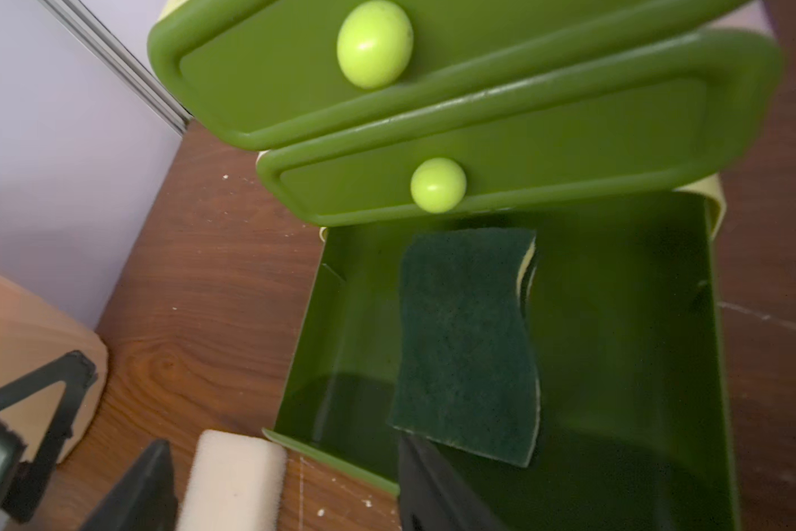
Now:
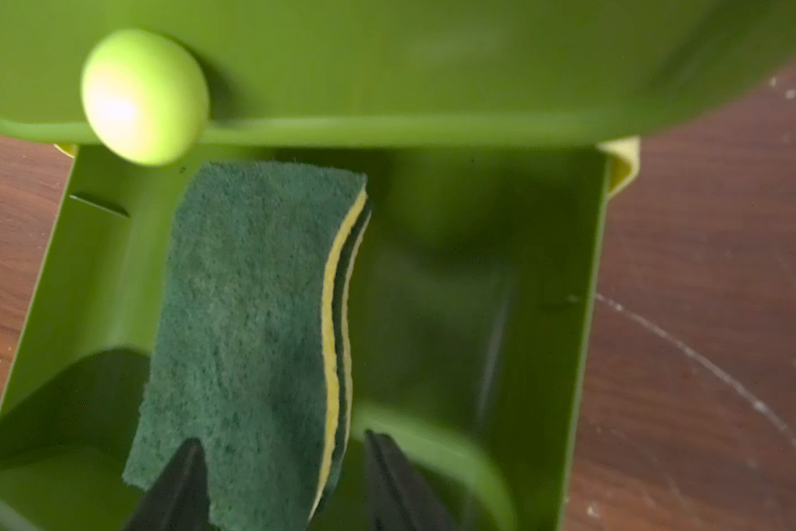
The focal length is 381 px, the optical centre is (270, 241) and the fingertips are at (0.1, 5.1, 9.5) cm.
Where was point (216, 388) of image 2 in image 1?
[450, 360]
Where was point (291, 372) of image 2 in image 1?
[505, 343]
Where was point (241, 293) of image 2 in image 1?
[459, 303]
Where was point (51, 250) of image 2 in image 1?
[312, 298]
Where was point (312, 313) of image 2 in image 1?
[514, 308]
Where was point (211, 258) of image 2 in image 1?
[434, 285]
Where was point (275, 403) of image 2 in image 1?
[496, 363]
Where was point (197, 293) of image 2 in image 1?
[427, 306]
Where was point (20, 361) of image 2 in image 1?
[293, 367]
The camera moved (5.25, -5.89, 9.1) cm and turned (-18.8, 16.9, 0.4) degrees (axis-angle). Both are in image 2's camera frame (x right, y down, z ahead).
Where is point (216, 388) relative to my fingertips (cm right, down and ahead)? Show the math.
Match in image 1: (450, 360)
Lens distortion: small
Without the rotation = (450, 360) rotated by (18.8, -16.9, -0.4) degrees = (321, 225)
Parallax in y = 225 - 388 = -163 px
Pixels from centre = 225 - 241 = -16 px
Depth = (focal length * move down - pixels from centre * move ahead) / parallax = (381 * (-5.89) - (-16) * 9.1) / (-163) = (-2244.09 - (-145.6)) / (-163) = -2098.49 / (-163) = 12.9 cm
Right of the camera: about -1.8 cm
Down from the camera: about 4.6 cm
Offset = (right, down, depth) - fingertips = (-1.8, 4.6, 12.9) - (0.1, 5.1, 9.5) = (-1.9, -0.5, 3.4) cm
Is that point where the fingertips would close? no
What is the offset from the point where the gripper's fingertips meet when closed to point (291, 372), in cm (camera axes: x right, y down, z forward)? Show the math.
Match in image 1: (505, 343)
Lens distortion: small
Without the rotation = (505, 343) rotated by (18.8, -16.9, -0.4) degrees = (366, 209)
Parallax in y = 209 - 372 = -163 px
Pixels from centre = 209 - 241 = -32 px
Depth = (focal length * move down - pixels from centre * move ahead) / parallax = (381 * (-5.89) - (-32) * 9.1) / (-163) = (-2244.09 - (-291.2)) / (-163) = -1952.89 / (-163) = 12.0 cm
Right of the camera: about 0.7 cm
Down from the camera: about 3.8 cm
Offset = (right, down, depth) - fingertips = (0.7, 3.8, 12.0) - (0.1, 5.1, 9.5) = (0.6, -1.3, 2.5) cm
Is that point where the fingertips would close? no
